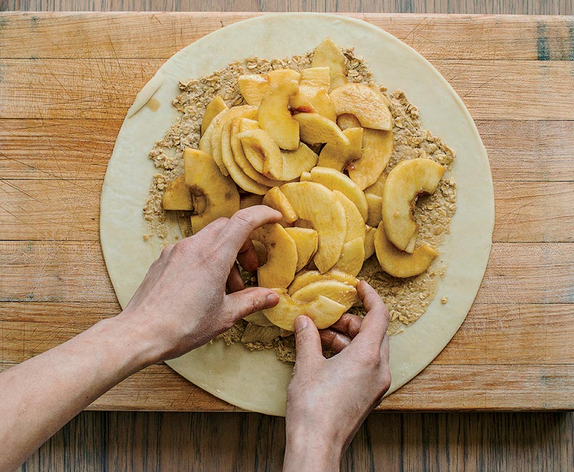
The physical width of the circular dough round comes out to 336 mm.
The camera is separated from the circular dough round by 677 mm.
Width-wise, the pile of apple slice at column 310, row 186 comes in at 207 mm.
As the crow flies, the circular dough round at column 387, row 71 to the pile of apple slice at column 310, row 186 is 134 mm.
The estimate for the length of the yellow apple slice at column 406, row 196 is 73 mm.
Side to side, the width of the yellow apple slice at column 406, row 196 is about 40 mm.
